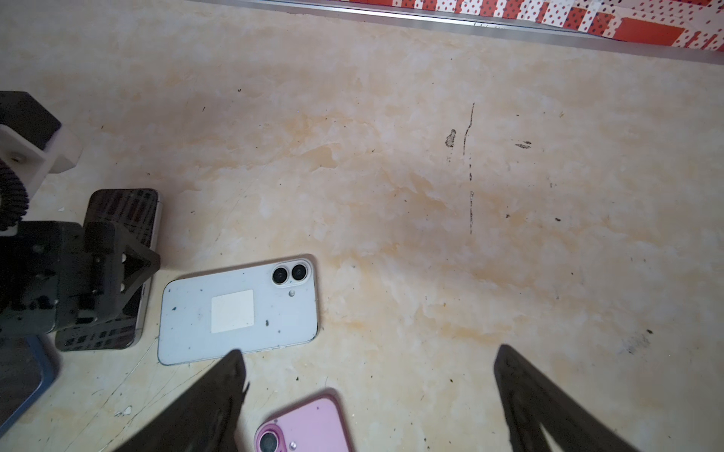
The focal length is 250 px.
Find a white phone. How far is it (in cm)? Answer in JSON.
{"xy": [238, 309], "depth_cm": 23.2}
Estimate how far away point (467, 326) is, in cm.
22.2
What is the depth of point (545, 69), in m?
0.297
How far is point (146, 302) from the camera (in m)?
0.244
